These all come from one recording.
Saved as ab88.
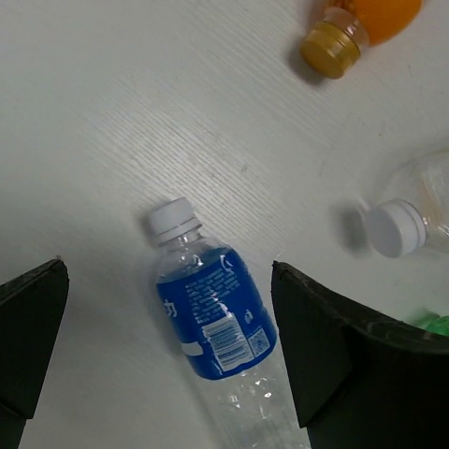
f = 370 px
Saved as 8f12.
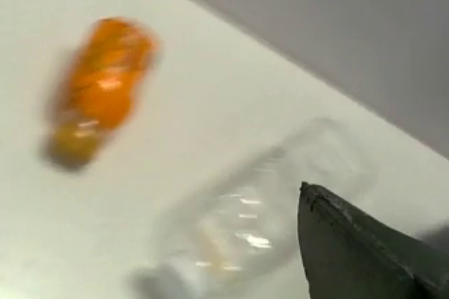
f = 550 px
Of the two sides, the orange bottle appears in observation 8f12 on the left.
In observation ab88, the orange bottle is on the right.
